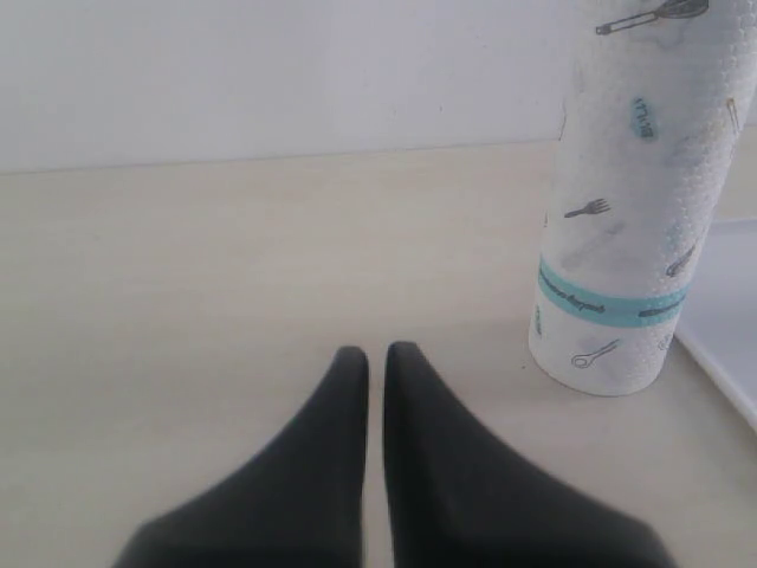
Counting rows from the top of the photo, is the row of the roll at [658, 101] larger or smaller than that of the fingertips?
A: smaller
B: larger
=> A
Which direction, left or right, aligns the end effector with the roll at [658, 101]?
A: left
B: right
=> B
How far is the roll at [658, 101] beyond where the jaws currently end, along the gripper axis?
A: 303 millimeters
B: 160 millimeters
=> B
